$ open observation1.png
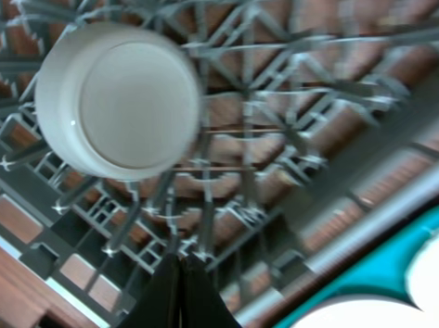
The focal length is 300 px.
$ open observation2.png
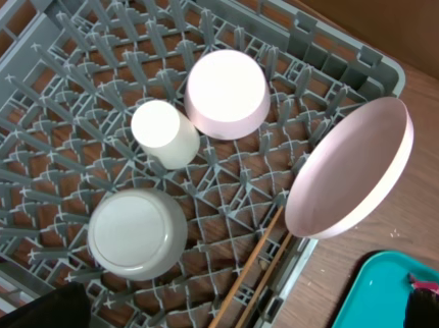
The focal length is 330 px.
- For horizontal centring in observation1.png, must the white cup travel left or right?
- right
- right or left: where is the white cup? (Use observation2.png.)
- left
